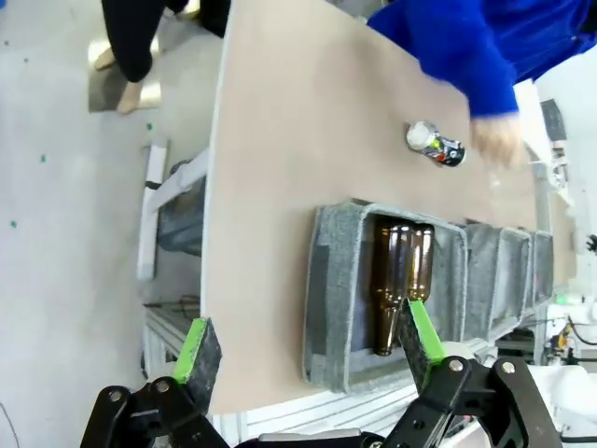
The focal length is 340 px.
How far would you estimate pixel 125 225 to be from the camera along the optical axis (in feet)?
3.564

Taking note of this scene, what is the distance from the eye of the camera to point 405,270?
1.506 ft

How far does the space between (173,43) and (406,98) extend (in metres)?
1.095

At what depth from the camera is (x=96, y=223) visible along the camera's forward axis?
1026 mm

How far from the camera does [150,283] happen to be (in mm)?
1123

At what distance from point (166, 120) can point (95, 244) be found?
1.743ft

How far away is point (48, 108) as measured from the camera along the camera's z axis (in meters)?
0.920

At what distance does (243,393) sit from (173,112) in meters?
1.146

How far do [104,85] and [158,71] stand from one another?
0.226 m

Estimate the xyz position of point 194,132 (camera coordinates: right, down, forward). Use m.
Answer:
(-0.412, -0.383, 1.256)

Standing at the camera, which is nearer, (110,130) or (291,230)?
(291,230)

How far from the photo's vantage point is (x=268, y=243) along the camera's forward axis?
1.286 ft

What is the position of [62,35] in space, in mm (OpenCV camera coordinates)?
(-923, -756, 925)

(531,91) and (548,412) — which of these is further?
(531,91)

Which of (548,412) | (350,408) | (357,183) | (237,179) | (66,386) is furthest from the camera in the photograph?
(66,386)

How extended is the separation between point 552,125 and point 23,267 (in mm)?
2776

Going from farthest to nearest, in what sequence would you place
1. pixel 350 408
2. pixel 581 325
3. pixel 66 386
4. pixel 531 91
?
pixel 581 325
pixel 531 91
pixel 66 386
pixel 350 408

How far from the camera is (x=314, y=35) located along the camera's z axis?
46.0 centimetres

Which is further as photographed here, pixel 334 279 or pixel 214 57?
pixel 214 57

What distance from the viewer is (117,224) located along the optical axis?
42.08 inches

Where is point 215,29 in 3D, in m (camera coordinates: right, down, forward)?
(-0.361, -0.859, 1.253)

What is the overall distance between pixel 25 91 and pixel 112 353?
1007 millimetres

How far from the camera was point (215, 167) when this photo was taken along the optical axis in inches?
14.14
